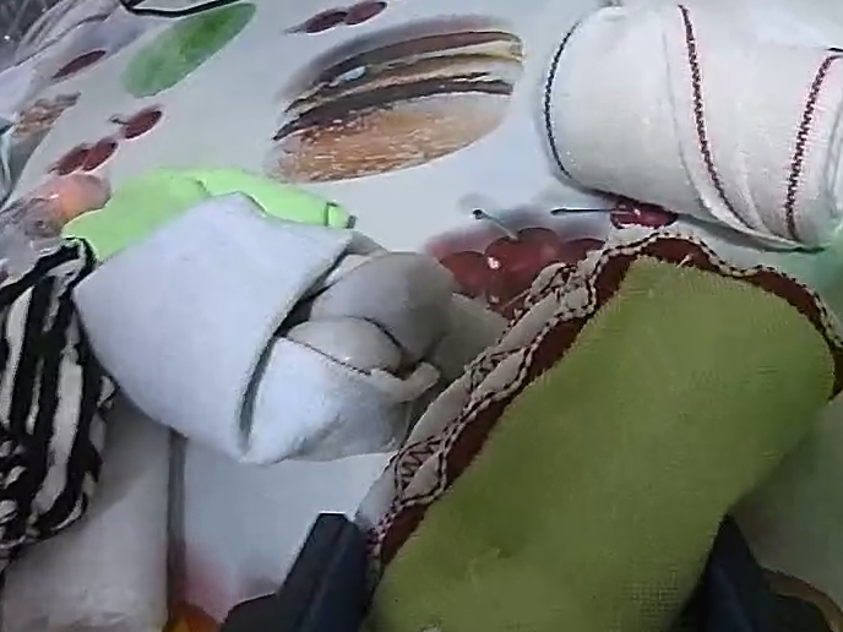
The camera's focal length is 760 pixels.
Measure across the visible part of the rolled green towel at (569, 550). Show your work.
Physical size ≈ 5.0 cm
Edge pixels: (411, 436), (673, 625)
Size in the image = sqrt((673 - 411)^2 + (625 - 436)^2) = 323 px
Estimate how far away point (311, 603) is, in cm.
9.3
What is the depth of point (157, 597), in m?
0.14
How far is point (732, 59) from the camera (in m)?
0.14
